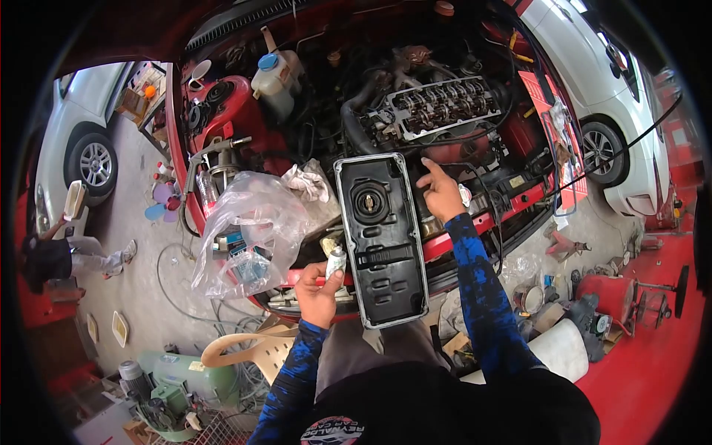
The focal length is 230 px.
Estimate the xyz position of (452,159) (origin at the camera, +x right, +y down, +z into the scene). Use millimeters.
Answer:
(302, -264, 698)

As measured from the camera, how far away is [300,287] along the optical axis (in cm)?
38.3

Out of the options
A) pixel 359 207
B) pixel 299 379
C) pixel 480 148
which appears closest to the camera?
pixel 299 379

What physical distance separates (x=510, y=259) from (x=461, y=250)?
4.288 ft

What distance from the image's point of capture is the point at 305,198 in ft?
1.699

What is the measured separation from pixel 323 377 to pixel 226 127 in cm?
73.7

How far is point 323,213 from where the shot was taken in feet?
1.722

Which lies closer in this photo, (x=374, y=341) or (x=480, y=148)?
(x=480, y=148)

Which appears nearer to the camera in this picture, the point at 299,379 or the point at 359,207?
the point at 299,379

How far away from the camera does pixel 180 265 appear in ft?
3.999

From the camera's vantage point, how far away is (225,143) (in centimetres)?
46.5

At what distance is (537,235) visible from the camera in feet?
4.409

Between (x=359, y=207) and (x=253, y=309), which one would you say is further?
(x=253, y=309)

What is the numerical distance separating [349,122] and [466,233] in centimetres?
40.7

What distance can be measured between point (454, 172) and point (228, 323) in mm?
1502

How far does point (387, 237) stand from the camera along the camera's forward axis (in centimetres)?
54.1

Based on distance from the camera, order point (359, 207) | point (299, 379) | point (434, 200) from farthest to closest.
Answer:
1. point (359, 207)
2. point (434, 200)
3. point (299, 379)

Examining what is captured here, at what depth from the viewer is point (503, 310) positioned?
0.338 meters

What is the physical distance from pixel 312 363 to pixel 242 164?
20.82 inches

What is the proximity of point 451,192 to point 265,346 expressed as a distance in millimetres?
969

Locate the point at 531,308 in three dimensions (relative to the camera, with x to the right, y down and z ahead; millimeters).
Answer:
(1159, 488, 1206)

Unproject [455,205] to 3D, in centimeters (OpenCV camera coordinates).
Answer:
(17.4, -6.1, 40.2)

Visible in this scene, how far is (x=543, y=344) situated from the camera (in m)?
0.936
